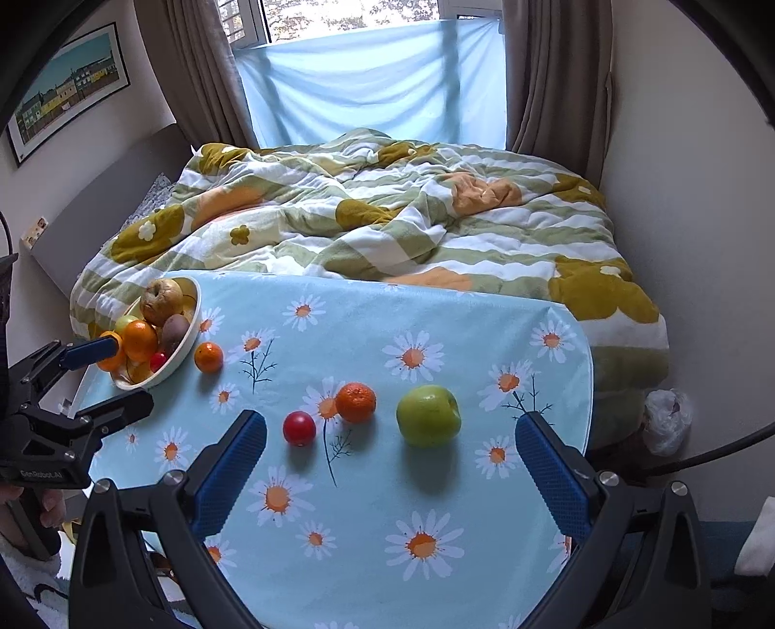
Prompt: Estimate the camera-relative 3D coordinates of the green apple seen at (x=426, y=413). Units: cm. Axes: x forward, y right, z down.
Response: 21.9, 2.9, 6.3

